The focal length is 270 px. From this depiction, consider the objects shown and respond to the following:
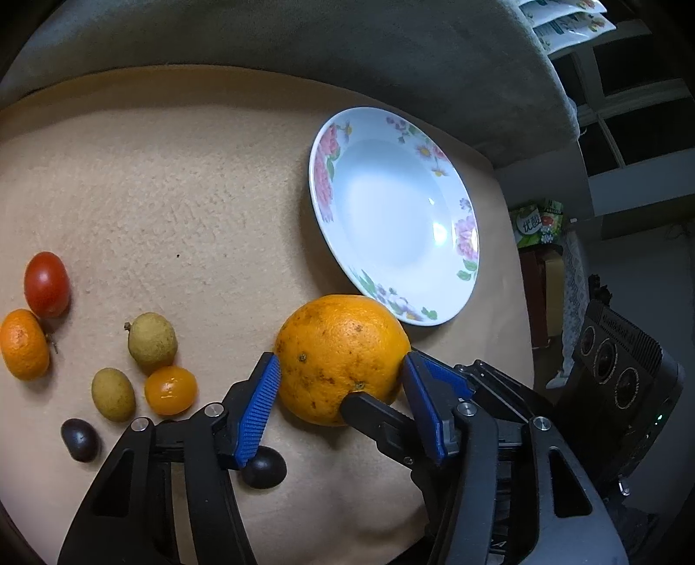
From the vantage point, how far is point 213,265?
0.135 meters

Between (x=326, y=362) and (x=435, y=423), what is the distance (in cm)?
5.6

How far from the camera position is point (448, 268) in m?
0.222

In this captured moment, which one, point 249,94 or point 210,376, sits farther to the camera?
point 249,94

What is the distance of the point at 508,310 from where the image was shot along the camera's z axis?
1.041 ft

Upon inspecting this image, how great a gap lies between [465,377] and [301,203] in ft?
0.501

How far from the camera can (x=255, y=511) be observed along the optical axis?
0.119 metres

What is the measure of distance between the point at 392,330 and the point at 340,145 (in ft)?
0.427

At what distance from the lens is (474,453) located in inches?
2.20

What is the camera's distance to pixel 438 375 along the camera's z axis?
0.474 ft

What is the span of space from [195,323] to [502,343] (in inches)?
13.20

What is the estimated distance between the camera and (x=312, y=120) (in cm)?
17.9

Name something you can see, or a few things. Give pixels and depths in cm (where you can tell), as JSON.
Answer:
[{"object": "flowered white plate", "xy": [324, 204], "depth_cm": 14.8}, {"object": "large orange", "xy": [335, 343], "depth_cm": 11.5}, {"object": "red tomato", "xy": [47, 278]}, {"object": "kumquat", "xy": [170, 390], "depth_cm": 9.9}, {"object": "mandarin", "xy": [24, 343]}]

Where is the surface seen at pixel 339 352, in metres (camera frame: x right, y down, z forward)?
(-0.001, 0.028, 0.114)

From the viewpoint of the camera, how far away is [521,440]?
0.202 ft

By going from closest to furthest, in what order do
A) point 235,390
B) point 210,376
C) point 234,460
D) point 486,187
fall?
point 234,460 < point 235,390 < point 210,376 < point 486,187

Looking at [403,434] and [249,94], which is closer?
[403,434]

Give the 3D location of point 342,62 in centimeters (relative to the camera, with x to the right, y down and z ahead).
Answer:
(0.1, -17.2, 15.0)
